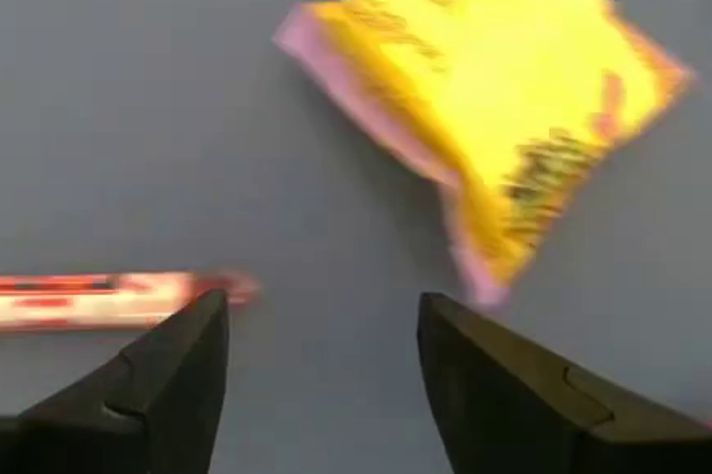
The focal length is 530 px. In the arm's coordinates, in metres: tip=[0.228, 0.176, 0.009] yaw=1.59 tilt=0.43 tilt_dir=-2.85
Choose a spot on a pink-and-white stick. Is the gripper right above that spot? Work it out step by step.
Pink-and-white stick: pixel (48, 302)
Spot straight below the gripper: (331, 300)
Error right in the image ≈ -0.066 m
Error up in the image ≈ -0.001 m
Image right, in the arm's axes = (cos(yaw), sin(yaw)) = (cos(1.59), sin(1.59)) = (-0.019, 1.000)
Image up, in the arm's axes = (-sin(yaw), cos(yaw)) = (-1.000, -0.019)
Move = error right × image right + error up × image up = -0.066 × (-0.019, 1.000) + (-0.001) × (-1.000, -0.019) = (0.002, -0.066) m
New position = tip + move = (0.228, 0.176) + (0.002, -0.066) = (0.230, 0.110) m
Distance to move = √(0.002² + (-0.066)²) = 0.066 m
Lined up (within 0.02 m)? 0.066 ≥ 0.02, so no
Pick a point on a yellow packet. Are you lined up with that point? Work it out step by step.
Yellow packet: pixel (494, 62)
Spot straight below the gripper: (331, 300)
Error right in the image ≈ 0.033 m
Error up in the image ≈ 0.049 m
Image right, in the arm's axes = (cos(yaw), sin(yaw)) = (cos(1.59), sin(1.59)) = (-0.019, 1.000)
Image up, in the arm's axes = (-sin(yaw), cos(yaw)) = (-1.000, -0.019)
Move = error right × image right + error up × image up = 0.033 × (-0.019, 1.000) + 0.049 × (-1.000, -0.019) = (-0.050, 0.032) m
New position = tip + move = (0.228, 0.176) + (-0.050, 0.032) = (0.178, 0.208) m
Distance to move = √((-0.050)² + 0.032²) = 0.059 m
Lined up (within 0.02 m)? 0.059 ≥ 0.02, so no
